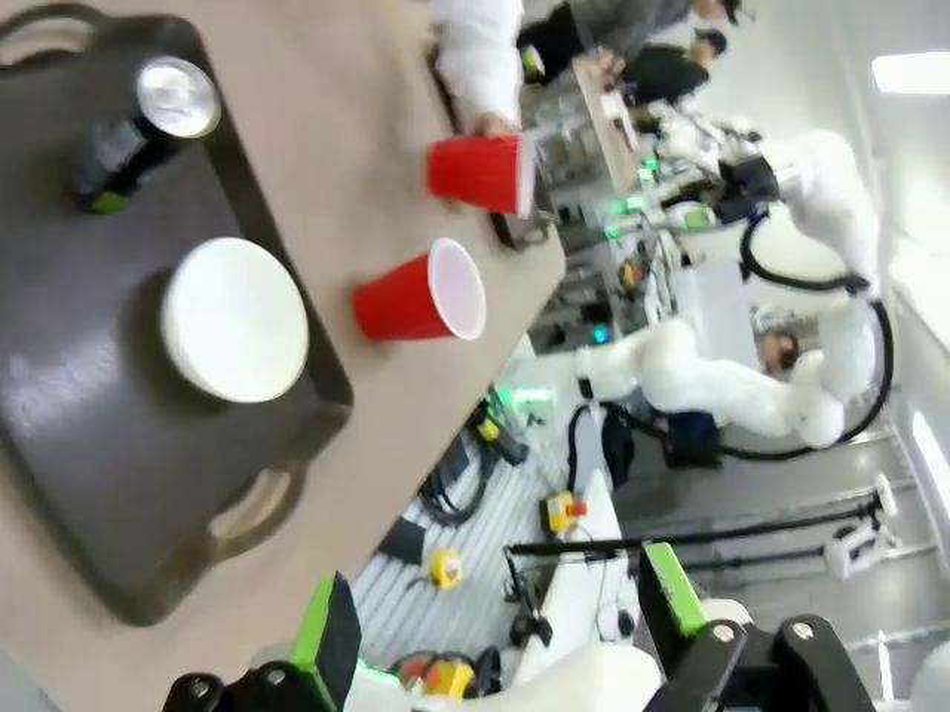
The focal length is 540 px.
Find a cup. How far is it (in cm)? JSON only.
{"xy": [431, 297], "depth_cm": 47.3}
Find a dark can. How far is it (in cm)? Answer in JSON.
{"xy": [175, 103], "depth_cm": 23.7}
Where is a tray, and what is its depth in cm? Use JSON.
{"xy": [129, 459], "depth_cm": 29.6}
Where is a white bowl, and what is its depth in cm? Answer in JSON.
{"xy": [235, 334], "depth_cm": 33.6}
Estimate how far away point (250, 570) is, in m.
0.36
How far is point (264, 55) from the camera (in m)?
0.45
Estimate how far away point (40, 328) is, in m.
0.25
